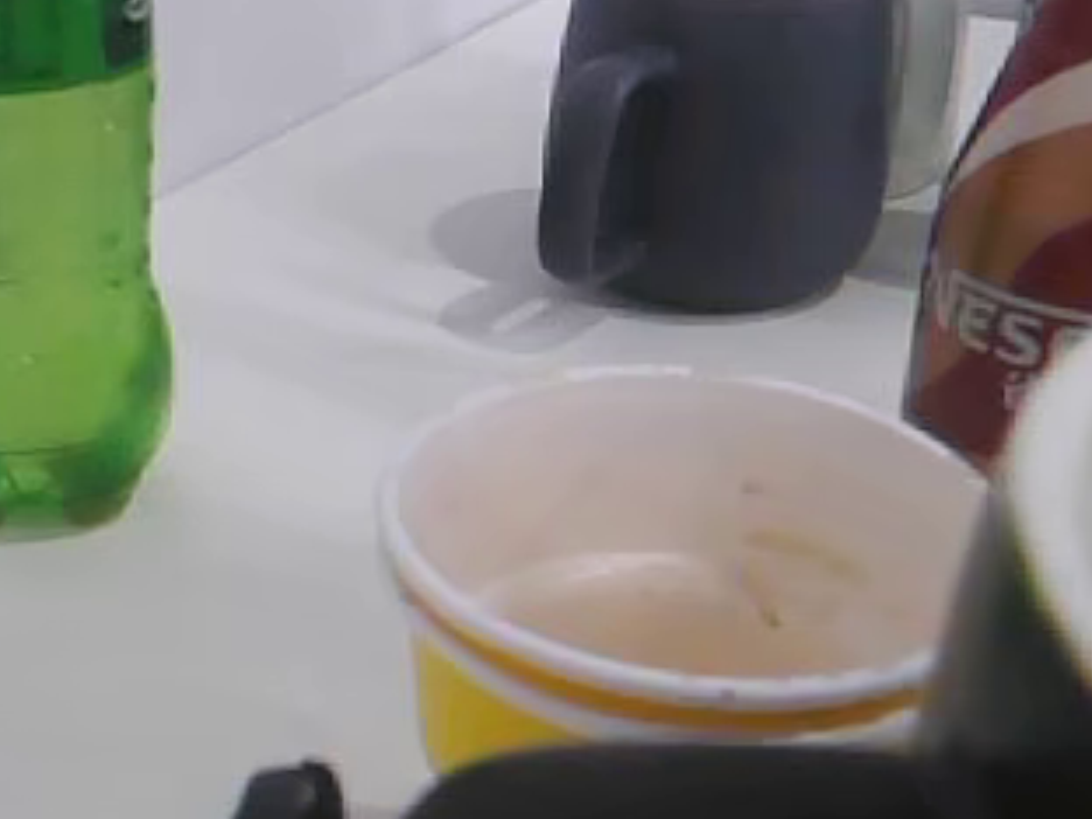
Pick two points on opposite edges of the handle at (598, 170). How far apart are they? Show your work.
Physical size ≈ 5.5 cm
Edge pixels: (580, 280), (619, 53)
Size in the image = √((619 − 580)² + (280 − 53)²) = 230 px
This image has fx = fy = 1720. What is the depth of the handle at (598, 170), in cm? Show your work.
Depth = focal length × physical size ÷ size in the image = 1720 × 5.5 ÷ 230 = 41.1 cm
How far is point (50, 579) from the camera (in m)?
0.333
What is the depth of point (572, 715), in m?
0.180
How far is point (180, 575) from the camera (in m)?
0.334
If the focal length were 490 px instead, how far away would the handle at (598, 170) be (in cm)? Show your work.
Depth = focal length × physical size ÷ size in the image = 490 × 5.5 ÷ 230 = 11.7 cm
